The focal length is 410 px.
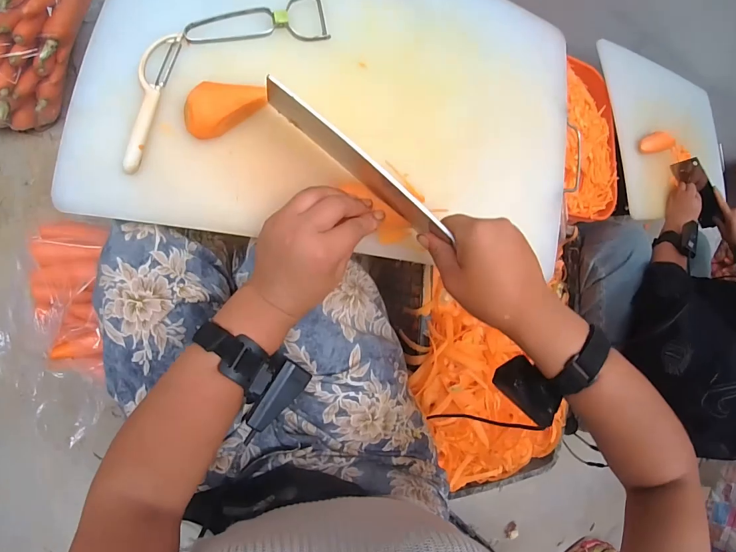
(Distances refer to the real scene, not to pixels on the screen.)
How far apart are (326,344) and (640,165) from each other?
2.227ft

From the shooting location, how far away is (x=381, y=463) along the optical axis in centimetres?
41.5

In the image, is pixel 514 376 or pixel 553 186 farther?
pixel 553 186

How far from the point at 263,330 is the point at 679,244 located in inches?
28.10

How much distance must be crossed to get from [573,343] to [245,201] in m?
0.300

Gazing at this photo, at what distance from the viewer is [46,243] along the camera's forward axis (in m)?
0.492

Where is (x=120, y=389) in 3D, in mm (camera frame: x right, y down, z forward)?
(-242, 112, 338)

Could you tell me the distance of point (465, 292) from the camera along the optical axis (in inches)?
11.90

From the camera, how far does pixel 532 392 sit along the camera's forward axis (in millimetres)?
305

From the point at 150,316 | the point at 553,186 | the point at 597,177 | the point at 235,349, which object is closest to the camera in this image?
the point at 235,349

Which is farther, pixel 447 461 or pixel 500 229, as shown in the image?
pixel 447 461

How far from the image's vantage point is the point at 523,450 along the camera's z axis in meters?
0.666

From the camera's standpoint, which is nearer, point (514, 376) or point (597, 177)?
point (514, 376)

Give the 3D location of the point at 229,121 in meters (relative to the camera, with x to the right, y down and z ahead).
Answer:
(-0.119, -0.135, 0.325)

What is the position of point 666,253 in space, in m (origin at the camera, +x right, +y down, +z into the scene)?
(0.536, -0.043, 0.588)

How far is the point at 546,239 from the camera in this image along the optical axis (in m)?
0.456

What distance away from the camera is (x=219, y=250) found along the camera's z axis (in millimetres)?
495

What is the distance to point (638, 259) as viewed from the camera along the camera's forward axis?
59.4 cm

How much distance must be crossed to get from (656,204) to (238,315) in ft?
2.531

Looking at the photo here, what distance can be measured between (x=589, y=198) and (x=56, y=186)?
74.4cm

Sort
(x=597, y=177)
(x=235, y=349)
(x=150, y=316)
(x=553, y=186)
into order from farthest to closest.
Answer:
(x=597, y=177), (x=553, y=186), (x=150, y=316), (x=235, y=349)

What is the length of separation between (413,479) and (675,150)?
0.843m

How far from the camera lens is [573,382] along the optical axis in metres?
0.274
